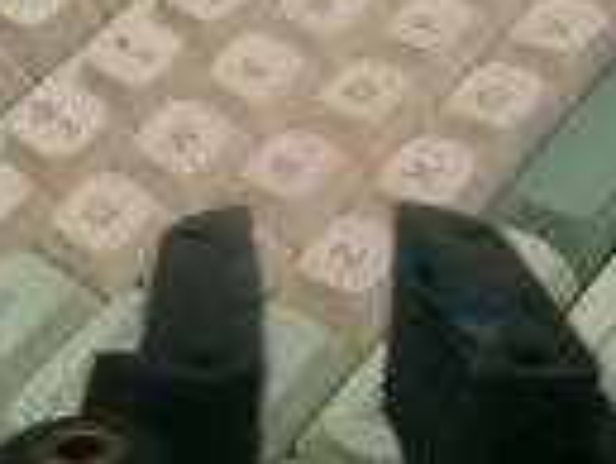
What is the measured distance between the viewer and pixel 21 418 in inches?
5.53

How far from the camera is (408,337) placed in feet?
0.33

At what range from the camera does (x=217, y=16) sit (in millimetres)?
186

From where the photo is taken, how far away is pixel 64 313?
0.15 m

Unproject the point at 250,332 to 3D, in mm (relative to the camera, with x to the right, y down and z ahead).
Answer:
(-5, 9, 88)

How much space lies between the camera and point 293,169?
16.4 cm

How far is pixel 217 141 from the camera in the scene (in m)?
0.17

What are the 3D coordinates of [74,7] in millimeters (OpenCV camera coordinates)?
(-43, -40, 193)

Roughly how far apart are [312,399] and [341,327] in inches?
0.47

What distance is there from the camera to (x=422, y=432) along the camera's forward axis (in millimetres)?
97

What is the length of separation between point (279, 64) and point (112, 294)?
0.05m

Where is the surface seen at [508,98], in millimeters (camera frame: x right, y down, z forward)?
(31, -20, 168)

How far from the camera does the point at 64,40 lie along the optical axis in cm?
19.2

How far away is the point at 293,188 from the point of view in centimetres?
16.1
